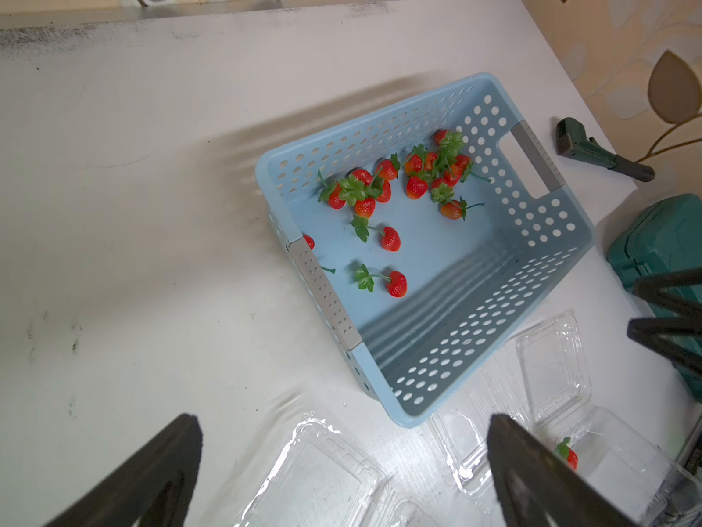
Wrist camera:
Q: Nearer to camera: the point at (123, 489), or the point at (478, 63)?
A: the point at (123, 489)
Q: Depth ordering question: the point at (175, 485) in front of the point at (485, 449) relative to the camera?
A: yep
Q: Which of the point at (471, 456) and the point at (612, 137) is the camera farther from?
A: the point at (612, 137)
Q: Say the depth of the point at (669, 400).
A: approx. 16.1 in
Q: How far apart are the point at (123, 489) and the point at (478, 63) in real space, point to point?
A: approx. 23.0 in
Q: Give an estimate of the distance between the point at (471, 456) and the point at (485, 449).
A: approx. 0.8 in
